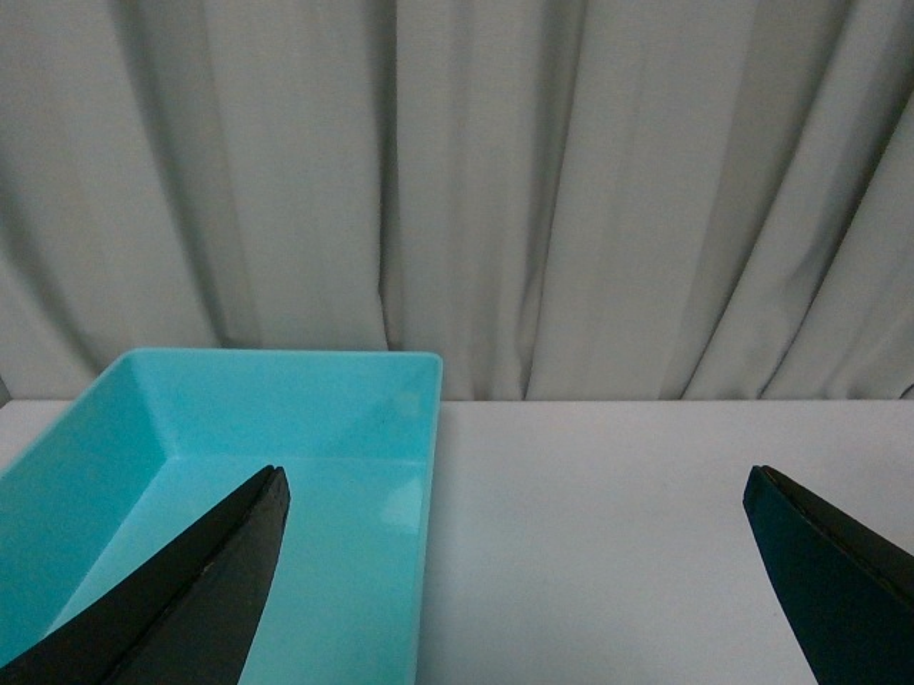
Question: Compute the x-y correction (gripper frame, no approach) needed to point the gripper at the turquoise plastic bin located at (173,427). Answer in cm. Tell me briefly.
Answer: It's 23.9 centimeters to the left and 21.5 centimeters down.

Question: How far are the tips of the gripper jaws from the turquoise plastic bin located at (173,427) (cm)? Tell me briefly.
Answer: I'd put it at 43.4 centimeters.

